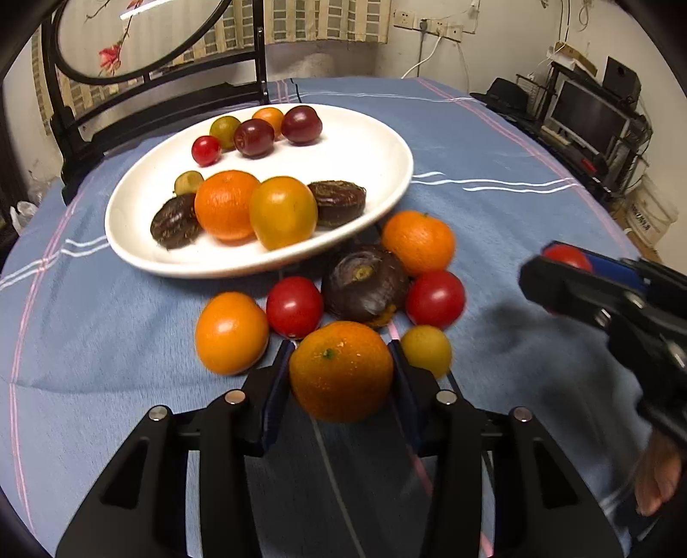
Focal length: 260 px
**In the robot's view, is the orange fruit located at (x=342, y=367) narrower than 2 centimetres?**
No.

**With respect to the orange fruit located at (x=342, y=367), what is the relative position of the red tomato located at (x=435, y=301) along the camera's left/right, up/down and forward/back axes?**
Right: 4.3 centimetres, then up: 2.1 centimetres, then forward: 2.7 centimetres.

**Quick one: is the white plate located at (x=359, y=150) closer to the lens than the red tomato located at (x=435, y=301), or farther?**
Farther.

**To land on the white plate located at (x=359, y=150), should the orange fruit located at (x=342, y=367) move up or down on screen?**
Up.

